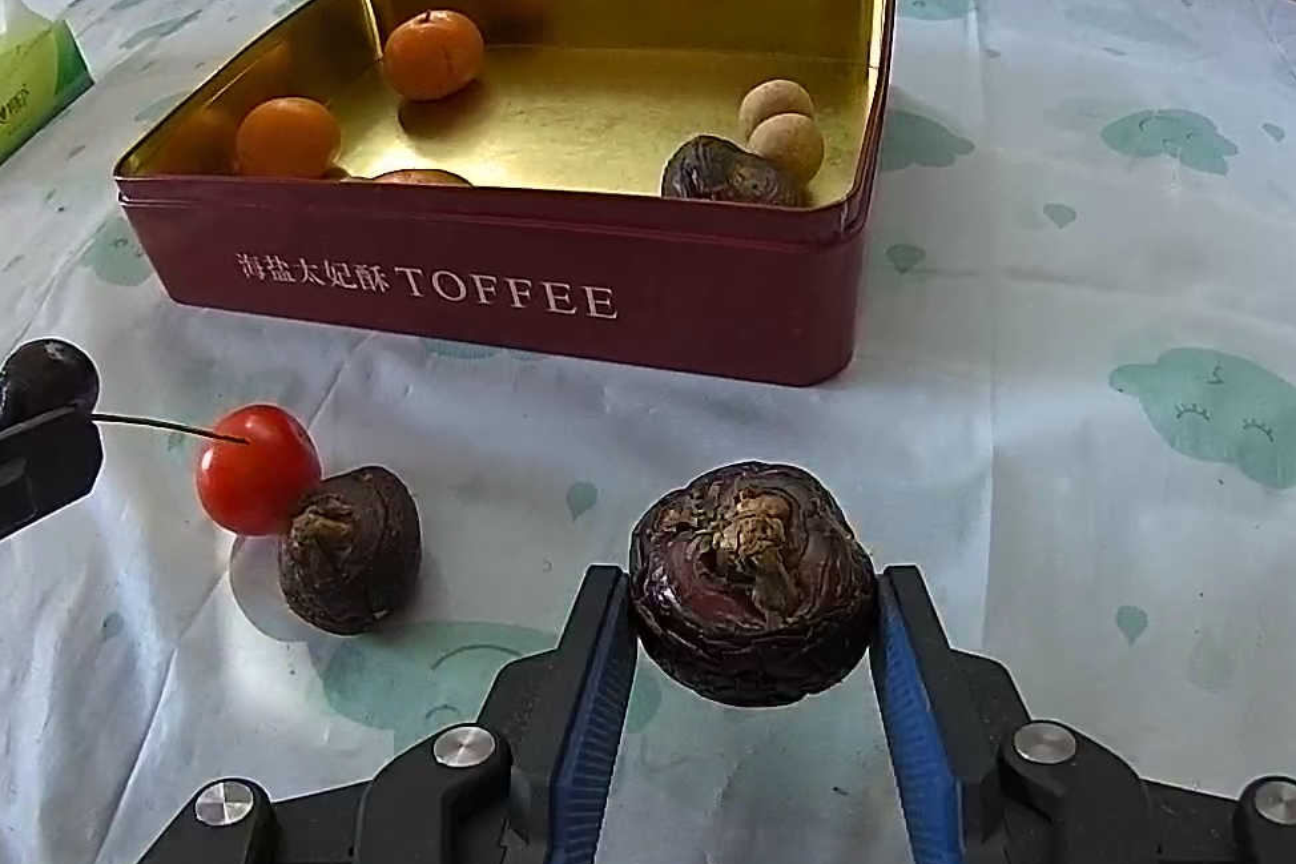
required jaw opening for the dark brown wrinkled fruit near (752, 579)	3.4 centimeters
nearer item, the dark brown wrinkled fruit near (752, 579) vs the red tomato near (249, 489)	the dark brown wrinkled fruit
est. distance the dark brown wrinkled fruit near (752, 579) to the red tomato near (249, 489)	12.1 centimeters
